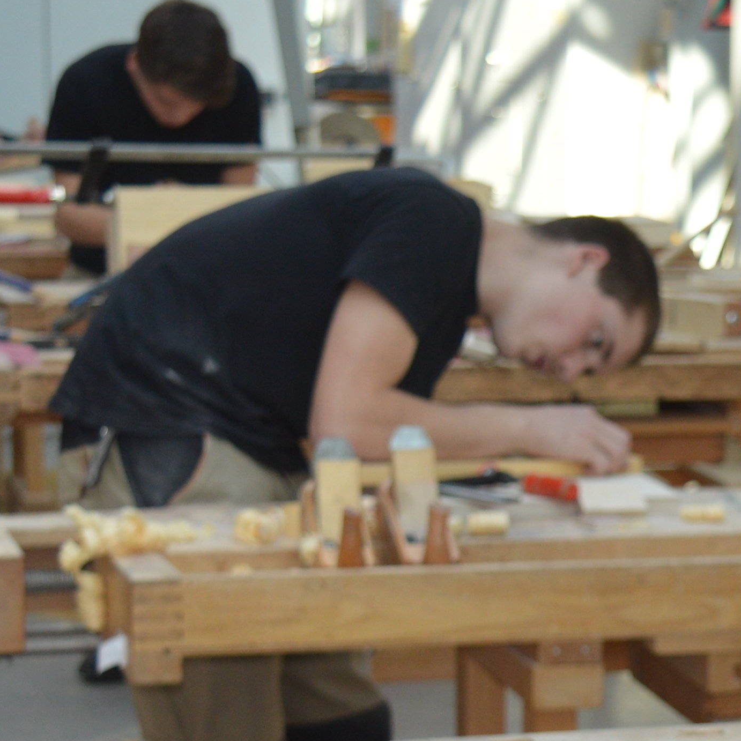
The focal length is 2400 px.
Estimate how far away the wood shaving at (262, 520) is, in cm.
301.2
